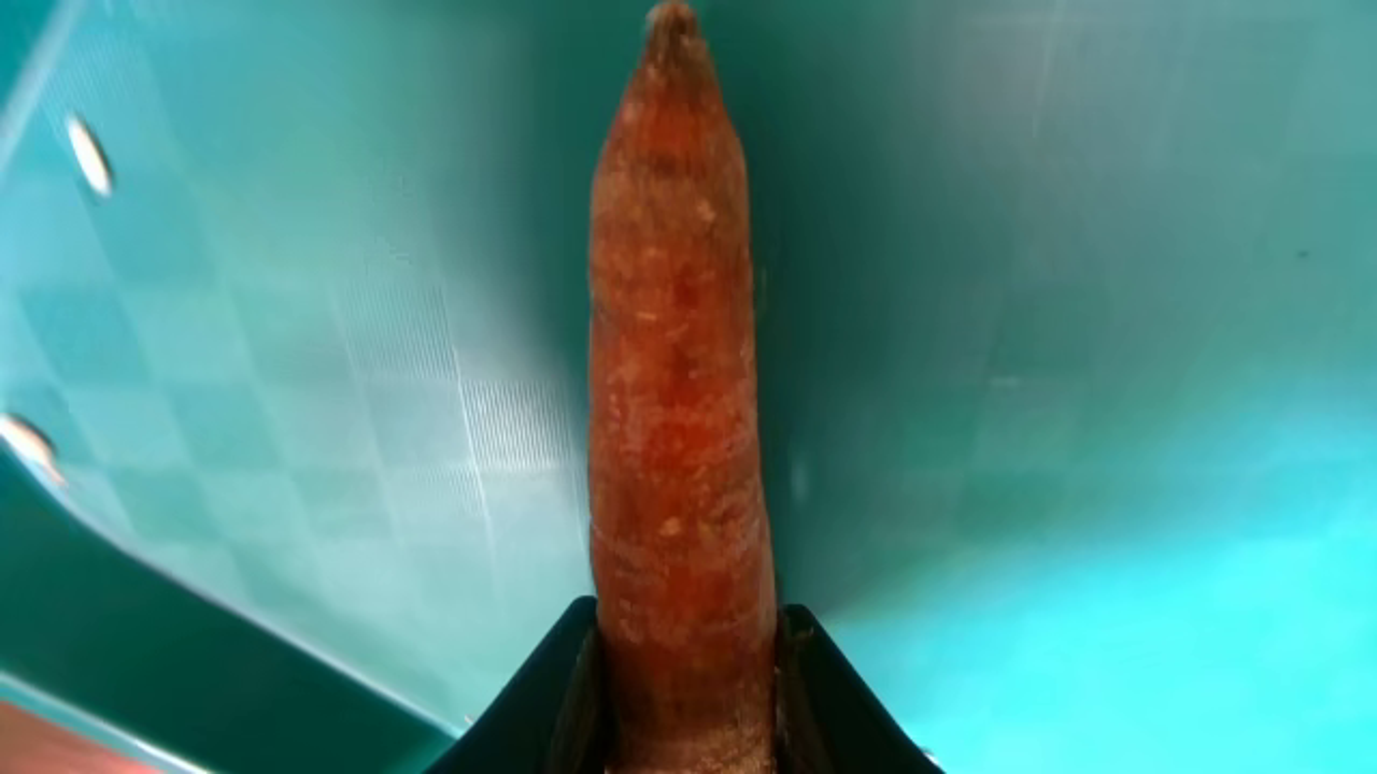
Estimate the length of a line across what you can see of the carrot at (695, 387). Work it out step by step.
Actual size ≈ 1.7 cm
Endpoints: (591, 395), (756, 383)
Apparent size = sqrt((756 - 591)^2 + (395 - 383)^2) = 165 px
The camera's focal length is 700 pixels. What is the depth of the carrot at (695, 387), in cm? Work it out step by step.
Depth = focal length * actual size / apparent size = 700 * 1.7 / 165 = 7.2 cm
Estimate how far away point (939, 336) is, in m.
0.081
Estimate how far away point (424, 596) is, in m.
0.102
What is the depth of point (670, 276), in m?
0.065
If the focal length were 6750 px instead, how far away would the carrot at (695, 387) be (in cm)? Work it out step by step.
Depth = focal length * actual size / apparent size = 6750 * 1.7 / 165 = 69.5 cm
